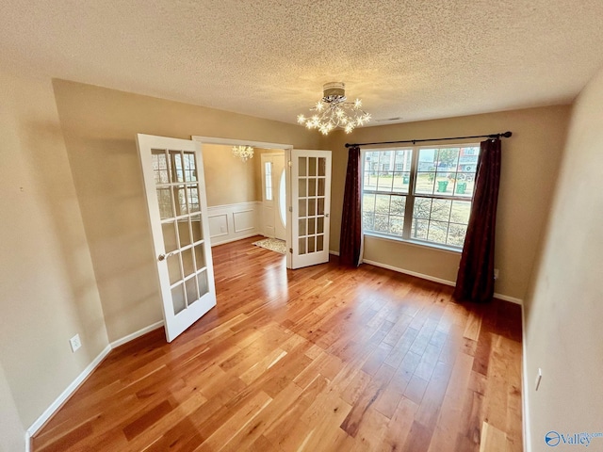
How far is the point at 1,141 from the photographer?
1405 mm

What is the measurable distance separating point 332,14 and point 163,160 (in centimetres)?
179

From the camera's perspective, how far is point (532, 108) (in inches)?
99.4

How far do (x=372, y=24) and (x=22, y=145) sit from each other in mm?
2192

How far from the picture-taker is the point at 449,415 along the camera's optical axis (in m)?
1.63

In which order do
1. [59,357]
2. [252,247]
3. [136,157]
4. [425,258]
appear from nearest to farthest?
1. [59,357]
2. [136,157]
3. [425,258]
4. [252,247]

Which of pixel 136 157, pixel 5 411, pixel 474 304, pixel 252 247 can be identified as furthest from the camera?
pixel 252 247

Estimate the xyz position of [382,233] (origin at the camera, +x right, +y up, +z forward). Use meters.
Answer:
(1.36, -0.12, 4.00)

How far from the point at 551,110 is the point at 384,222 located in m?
2.22

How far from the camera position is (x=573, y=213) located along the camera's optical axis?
5.14ft

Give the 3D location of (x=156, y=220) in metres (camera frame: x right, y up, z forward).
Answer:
(-1.25, 0.04, 2.06)

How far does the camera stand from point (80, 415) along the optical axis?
1617mm

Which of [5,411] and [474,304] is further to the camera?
[474,304]

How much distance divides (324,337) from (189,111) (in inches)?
106

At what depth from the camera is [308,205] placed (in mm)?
3959

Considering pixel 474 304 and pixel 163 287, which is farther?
pixel 474 304

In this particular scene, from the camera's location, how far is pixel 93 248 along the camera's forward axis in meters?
2.01

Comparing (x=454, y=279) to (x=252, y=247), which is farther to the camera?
(x=252, y=247)

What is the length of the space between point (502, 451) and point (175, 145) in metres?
3.22

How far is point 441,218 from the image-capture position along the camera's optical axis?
11.1 feet

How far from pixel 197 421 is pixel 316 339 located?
1153 mm

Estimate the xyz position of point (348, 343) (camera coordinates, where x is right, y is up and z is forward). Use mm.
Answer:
(452, -1137, 2314)

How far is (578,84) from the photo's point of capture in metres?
1.81
